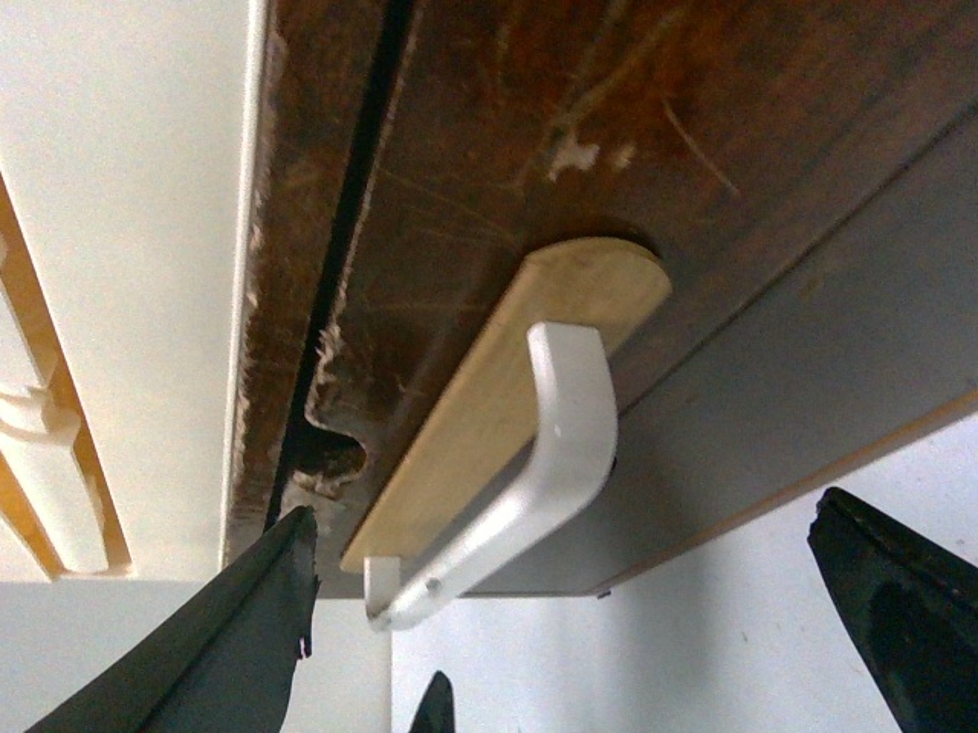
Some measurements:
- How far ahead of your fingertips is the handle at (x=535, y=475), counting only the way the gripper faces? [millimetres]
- About 10 millimetres
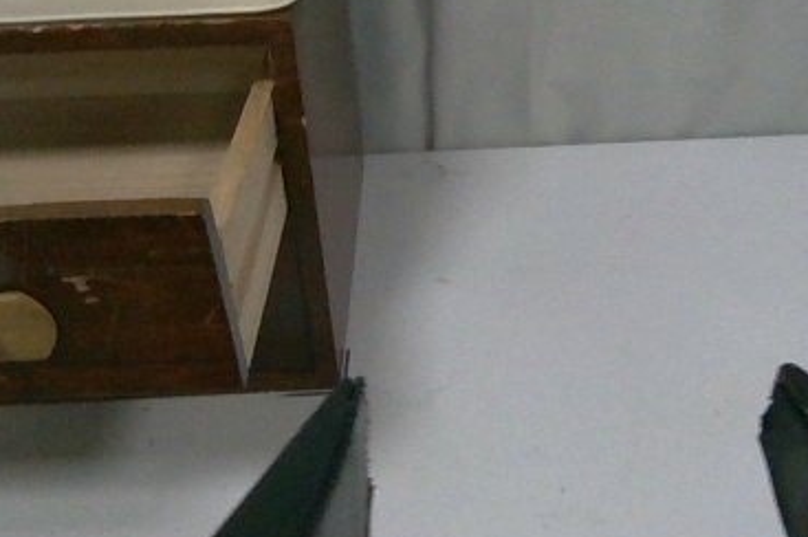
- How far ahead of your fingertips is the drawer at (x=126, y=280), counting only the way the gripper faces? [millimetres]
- About 148 millimetres
